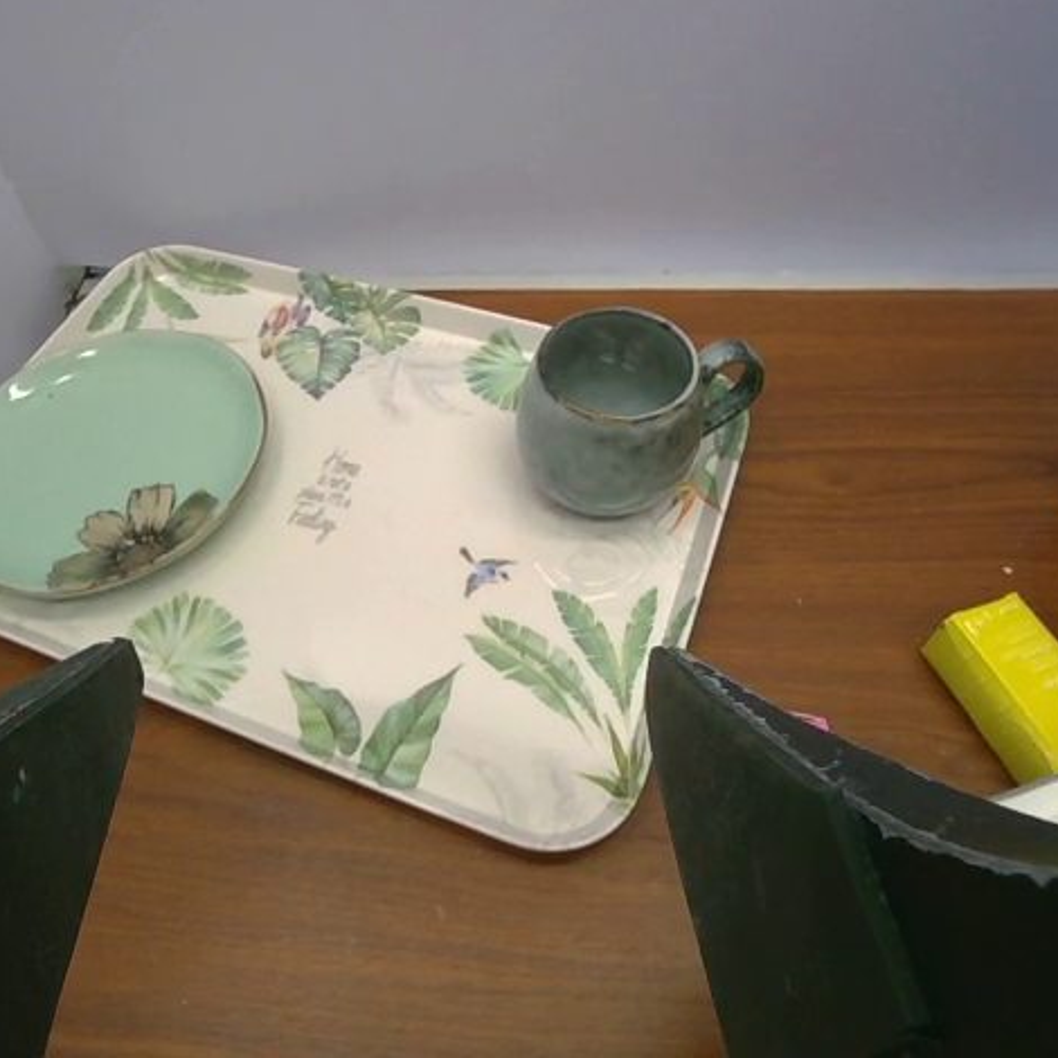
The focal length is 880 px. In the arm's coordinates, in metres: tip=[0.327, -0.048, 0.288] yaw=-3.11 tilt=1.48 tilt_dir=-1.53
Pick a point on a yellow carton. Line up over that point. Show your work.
Yellow carton: pixel (1025, 692)
Where the gripper would land: (469, 971)
Error right in the picture ≈ 0.249 m
Error up in the picture ≈ 0.099 m
Picture right, in the arm's axes = (cos(yaw), sin(yaw)) = (cos(-3.11), sin(-3.11)) = (-1.000, -0.032)
Picture up, in the arm's axes = (-sin(yaw), cos(yaw)) = (0.032, -1.000)
Move = error right × picture right + error up × picture up = 0.249 × (-1.000, -0.032) + 0.099 × (0.032, -1.000) = (-0.246, -0.107) m
Goal = tip + move = (0.327, -0.048) + (-0.246, -0.107) = (0.081, -0.155) m
Distance to move = √((-0.246)² + (-0.107)²) = 0.268 m
Lined up already (within 0.02 m)? 0.268 ≥ 0.02, so no
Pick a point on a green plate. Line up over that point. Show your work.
Green plate: pixel (111, 455)
Where the gripper would land: (469, 971)
Error right in the picture ≈ -0.206 m
Error up in the picture ≈ 0.280 m
Picture right, in the arm's axes = (cos(yaw), sin(yaw)) = (cos(-3.11), sin(-3.11)) = (-1.000, -0.032)
Picture up, in the arm's axes = (-sin(yaw), cos(yaw)) = (0.032, -1.000)
Move = error right × picture right + error up × picture up = -0.206 × (-1.000, -0.032) + 0.280 × (0.032, -1.000) = (0.215, -0.273) m
Goal = tip + move = (0.327, -0.048) + (0.215, -0.273) = (0.542, -0.321) m
Distance to move = √(0.215² + (-0.273)²) = 0.347 m
Lined up already (within 0.02 m)? 0.347 ≥ 0.02, so no
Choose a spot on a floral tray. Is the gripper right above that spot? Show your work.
Floral tray: pixel (406, 624)
Where the gripper would land: (469, 971)
Error right in the picture ≈ -0.028 m
Error up in the picture ≈ 0.162 m
Picture right, in the arm's axes = (cos(yaw), sin(yaw)) = (cos(-3.11), sin(-3.11)) = (-1.000, -0.032)
Picture up, in the arm's axes = (-sin(yaw), cos(yaw)) = (0.032, -1.000)
Move = error right × picture right + error up × picture up = -0.028 × (-1.000, -0.032) + 0.162 × (0.032, -1.000) = (0.033, -0.161) m
Goal = tip + move = (0.327, -0.048) + (0.033, -0.161) = (0.360, -0.209) m
Distance to move = √(0.033² + (-0.161)²) = 0.164 m
Lined up (within 0.02 m)? 0.164 ≥ 0.02, so no
